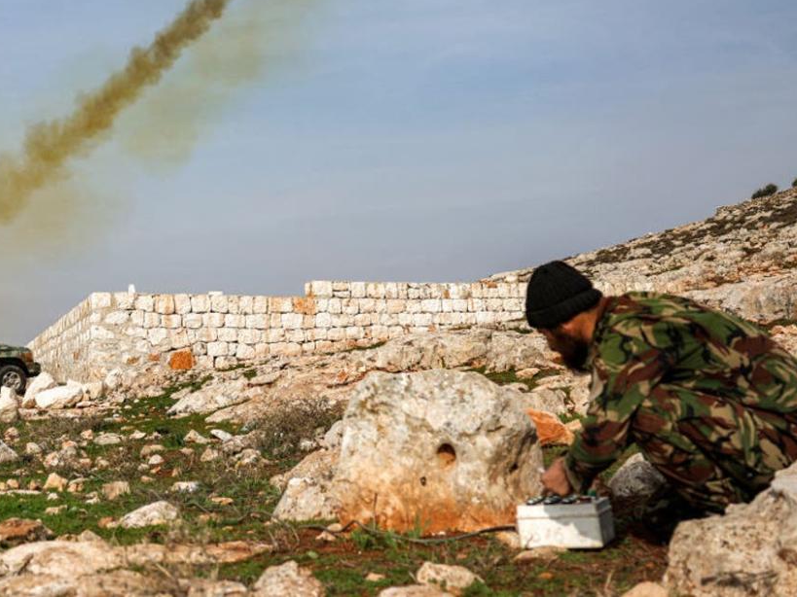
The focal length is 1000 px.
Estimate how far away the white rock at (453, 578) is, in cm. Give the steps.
Opposite edges: (420, 565), (483, 584)
Real size ≈ 31.4 cm
Size in pixels = √((483 − 420)² + (584 − 565)²) = 66 px
Depth = focal length × real size ÷ size in pixels = 1000 × 31.4 ÷ 66 = 475.8 cm
